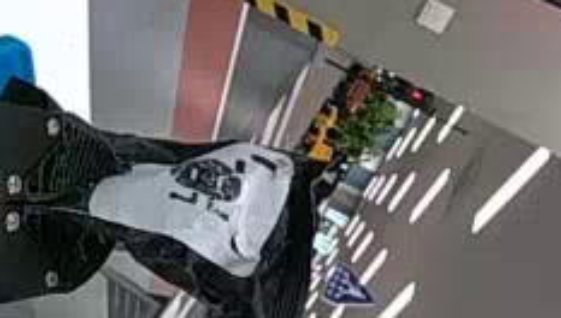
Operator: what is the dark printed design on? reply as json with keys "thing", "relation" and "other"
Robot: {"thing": "dark printed design", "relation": "on", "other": "white patch of the black and white item"}
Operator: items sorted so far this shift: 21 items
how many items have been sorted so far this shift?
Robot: 21 items
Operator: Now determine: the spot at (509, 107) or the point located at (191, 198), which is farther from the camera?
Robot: spot at (509, 107)
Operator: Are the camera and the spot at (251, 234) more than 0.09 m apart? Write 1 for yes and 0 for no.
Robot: 1
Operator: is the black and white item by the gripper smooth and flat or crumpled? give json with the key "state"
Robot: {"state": "crumpled"}
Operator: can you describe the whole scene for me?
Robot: a black gripper comes in from the left, with a black and white item in front of it. behind it is a big indoor space seen at a tilt, with bright white strips, some green leaves and yellow and black striped edging.
